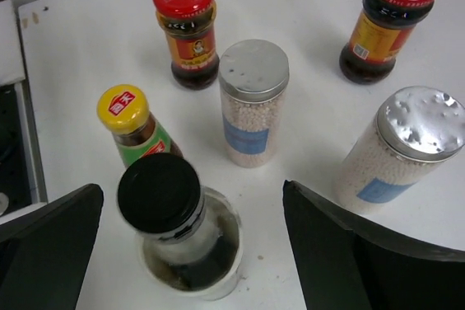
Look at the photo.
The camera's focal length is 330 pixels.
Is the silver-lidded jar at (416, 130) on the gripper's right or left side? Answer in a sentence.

In this image, the silver-lidded jar at (416, 130) sits on the gripper's right.

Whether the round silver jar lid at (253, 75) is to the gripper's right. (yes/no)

yes

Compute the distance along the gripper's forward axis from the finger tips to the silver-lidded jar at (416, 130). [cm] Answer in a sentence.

The remaining forward travel before the fingers are even with the silver-lidded jar at (416, 130) is 7.0 centimetres.

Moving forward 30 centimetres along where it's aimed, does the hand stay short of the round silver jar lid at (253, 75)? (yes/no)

no

